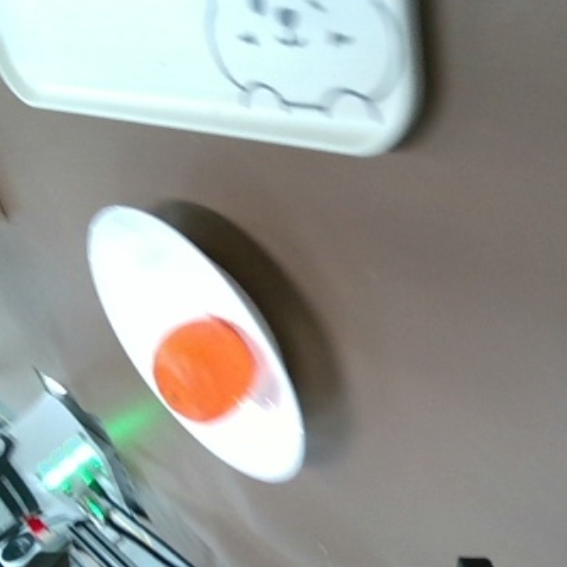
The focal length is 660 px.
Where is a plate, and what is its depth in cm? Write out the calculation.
Position in the image: (132, 273)
Edge pixels: (101, 212), (297, 473)
Size in pixels = √((297 - 101)² + (473 - 212)²) = 326 px
Physical size ≈ 21.6 cm
Depth = focal length · physical size / size in pixels = 660 · 21.6 / 326 = 43.7 cm
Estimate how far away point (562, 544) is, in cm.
33.5
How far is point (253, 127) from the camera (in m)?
0.33
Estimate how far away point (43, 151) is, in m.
0.54
